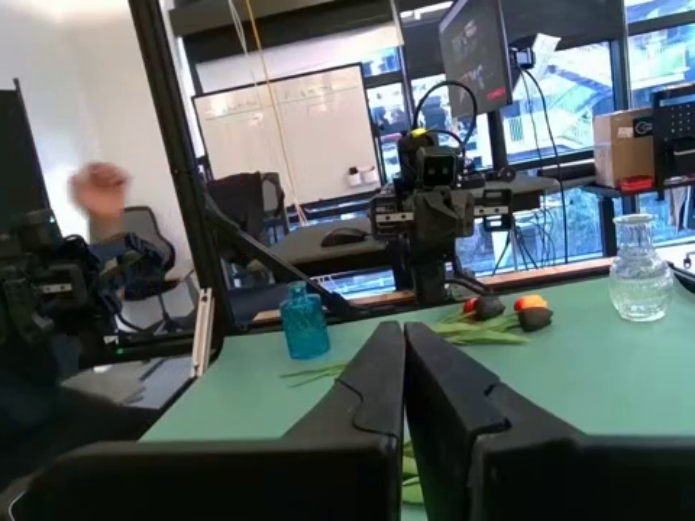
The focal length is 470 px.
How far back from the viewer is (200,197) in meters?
0.764

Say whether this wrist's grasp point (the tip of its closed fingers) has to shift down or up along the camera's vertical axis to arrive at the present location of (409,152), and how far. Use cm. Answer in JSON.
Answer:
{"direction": "up", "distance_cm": 16.6}

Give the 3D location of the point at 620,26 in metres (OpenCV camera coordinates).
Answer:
(1.911, -1.638, 3.187)

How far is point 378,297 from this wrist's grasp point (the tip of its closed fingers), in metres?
0.740

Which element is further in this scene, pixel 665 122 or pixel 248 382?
pixel 665 122

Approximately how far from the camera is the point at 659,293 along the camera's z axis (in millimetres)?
569

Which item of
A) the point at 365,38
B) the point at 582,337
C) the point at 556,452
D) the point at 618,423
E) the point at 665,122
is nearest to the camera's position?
the point at 556,452

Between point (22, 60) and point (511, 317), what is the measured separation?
3.336 m

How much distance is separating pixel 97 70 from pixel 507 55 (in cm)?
319.0

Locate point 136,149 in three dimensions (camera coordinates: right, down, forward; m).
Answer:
(-1.489, -0.786, 3.377)

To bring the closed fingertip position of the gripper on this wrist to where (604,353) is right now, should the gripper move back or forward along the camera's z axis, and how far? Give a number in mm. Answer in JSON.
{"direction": "forward", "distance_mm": 412}

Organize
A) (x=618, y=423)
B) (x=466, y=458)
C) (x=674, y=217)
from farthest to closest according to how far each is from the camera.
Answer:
1. (x=674, y=217)
2. (x=618, y=423)
3. (x=466, y=458)

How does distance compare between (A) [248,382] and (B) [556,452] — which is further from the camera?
(A) [248,382]

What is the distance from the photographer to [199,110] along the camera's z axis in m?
3.232

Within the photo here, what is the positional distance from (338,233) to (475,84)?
1.746 ft

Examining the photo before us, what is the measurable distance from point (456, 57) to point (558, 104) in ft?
7.876

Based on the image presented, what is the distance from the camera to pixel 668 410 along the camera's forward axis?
400mm

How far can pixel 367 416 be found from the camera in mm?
63

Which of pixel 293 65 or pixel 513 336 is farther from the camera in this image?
pixel 293 65

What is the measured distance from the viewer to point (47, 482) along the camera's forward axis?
1.43 inches

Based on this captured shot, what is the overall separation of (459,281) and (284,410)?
378 millimetres

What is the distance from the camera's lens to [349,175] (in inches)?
124.44

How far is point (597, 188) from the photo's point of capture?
2.297 metres

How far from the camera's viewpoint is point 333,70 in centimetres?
308.3

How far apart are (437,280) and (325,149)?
2.531 m

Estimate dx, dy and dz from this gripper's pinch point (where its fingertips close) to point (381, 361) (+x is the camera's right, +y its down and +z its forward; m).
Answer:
(-0.009, -0.001, -0.027)

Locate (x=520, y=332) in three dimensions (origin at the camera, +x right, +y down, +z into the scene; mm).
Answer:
(235, 97, 628)
